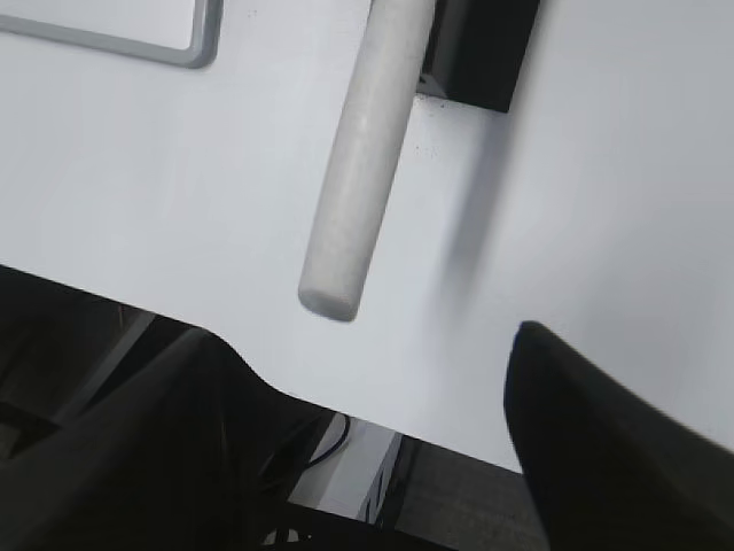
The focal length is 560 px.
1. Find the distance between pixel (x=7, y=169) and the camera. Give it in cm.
35 cm
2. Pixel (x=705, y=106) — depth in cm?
27 cm
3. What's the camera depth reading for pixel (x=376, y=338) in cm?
33 cm
